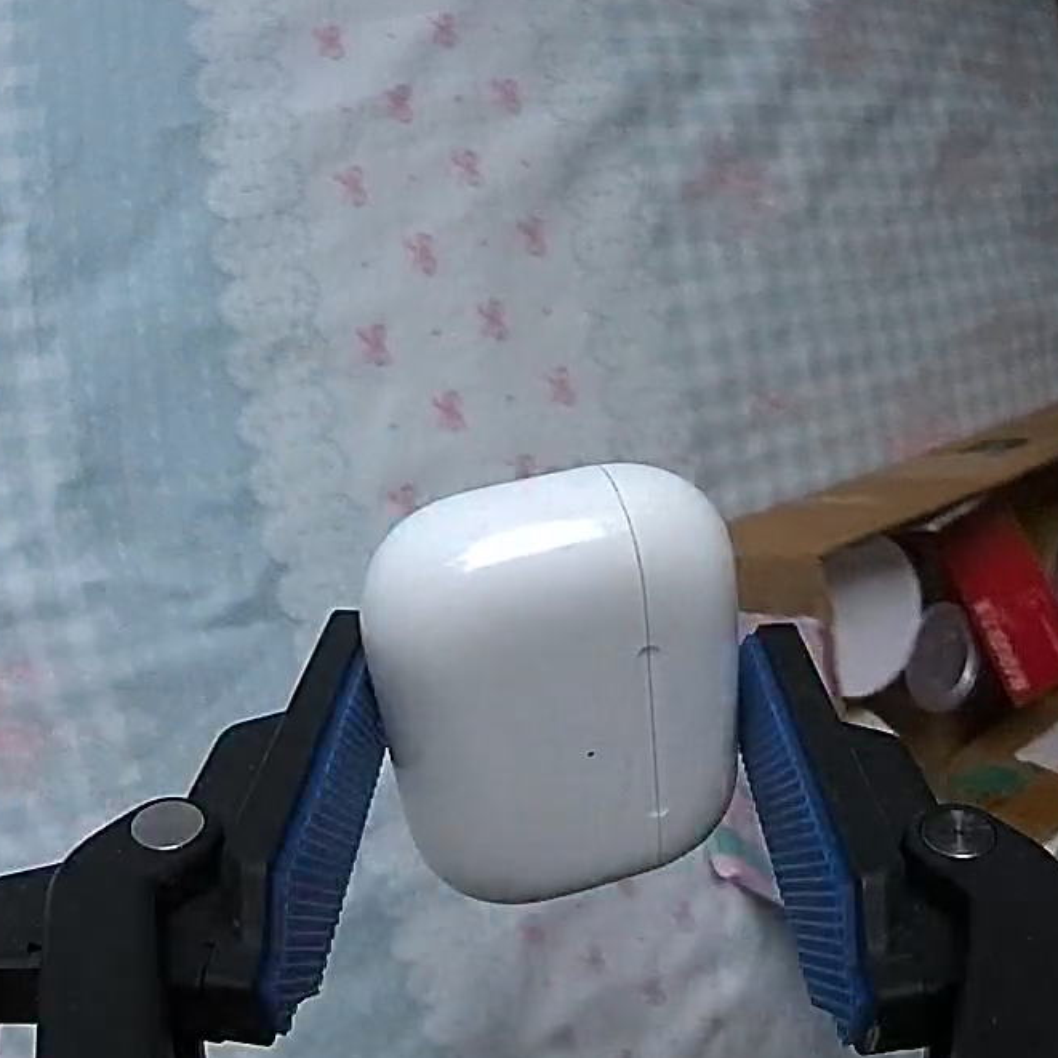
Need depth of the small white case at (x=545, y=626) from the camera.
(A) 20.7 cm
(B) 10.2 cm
B
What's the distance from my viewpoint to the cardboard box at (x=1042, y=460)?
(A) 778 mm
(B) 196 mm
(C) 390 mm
C
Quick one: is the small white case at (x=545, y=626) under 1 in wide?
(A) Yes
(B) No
B
